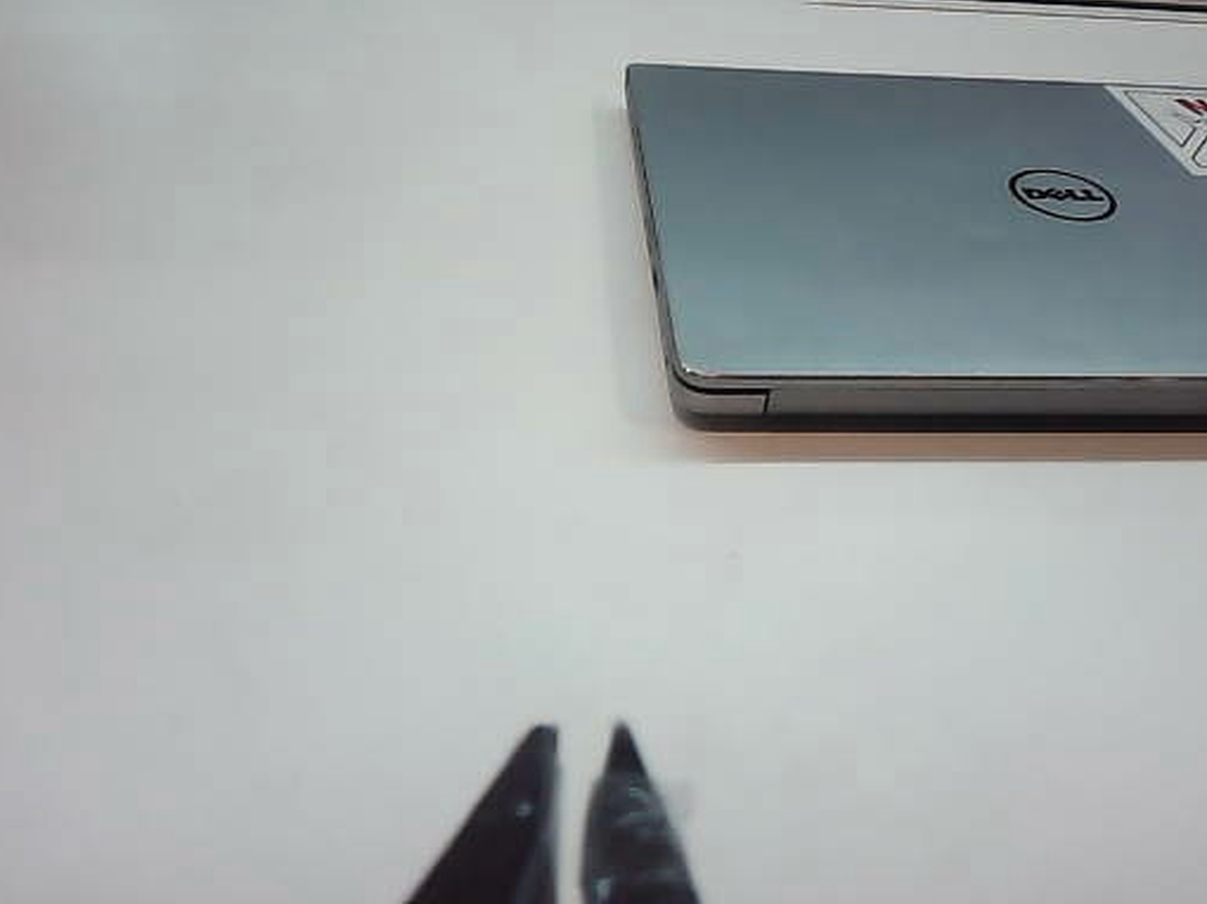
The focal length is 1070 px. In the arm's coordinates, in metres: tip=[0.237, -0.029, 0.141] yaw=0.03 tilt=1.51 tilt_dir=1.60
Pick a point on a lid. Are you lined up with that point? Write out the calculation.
Lid: at (1023, 230)
Spot straight below the gripper: below the image
Error right in the image: about 0.134 m
Error up in the image: about 0.293 m
Image right, in the arm's axes = (cos(yaw), sin(yaw)) = (cos(0.03), sin(0.03)) = (1.000, 0.030)
Image up, in the arm's axes = (-sin(yaw), cos(yaw)) = (-0.030, 1.000)
Move = error right * image right + error up * image up = 0.134 * (1.000, 0.030) + 0.293 * (-0.030, 1.000) = (0.125, 0.297) m
Goal = tip + move = (0.237, -0.029) + (0.125, 0.297) = (0.362, 0.268) m
Distance to move = sqrt(0.125^2 + 0.297^2) = 0.322 m
Lined up (within 0.02 m)? 0.322 >= 0.02, so no
